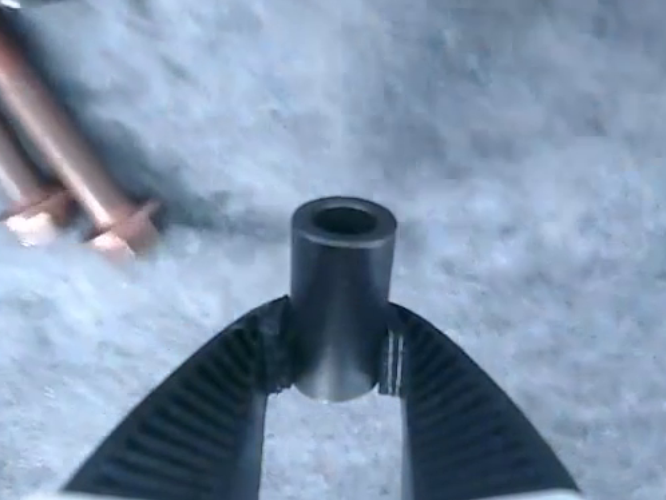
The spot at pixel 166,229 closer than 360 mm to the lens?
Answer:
yep
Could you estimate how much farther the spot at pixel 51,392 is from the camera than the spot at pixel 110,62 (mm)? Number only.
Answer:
55
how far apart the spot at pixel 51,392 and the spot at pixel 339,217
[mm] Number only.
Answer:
129
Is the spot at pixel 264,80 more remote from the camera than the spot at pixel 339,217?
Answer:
yep
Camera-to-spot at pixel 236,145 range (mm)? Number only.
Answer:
150
